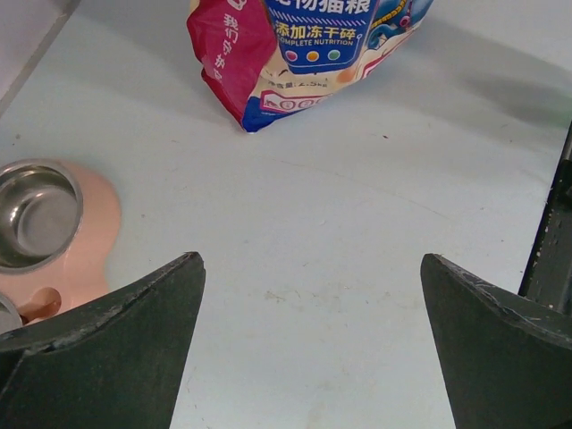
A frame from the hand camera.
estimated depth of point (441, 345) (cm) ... 12.2
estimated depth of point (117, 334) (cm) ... 8.9
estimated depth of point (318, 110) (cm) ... 50.9
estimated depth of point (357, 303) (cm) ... 44.6
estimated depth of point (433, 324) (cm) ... 12.9
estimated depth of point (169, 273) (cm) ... 12.3
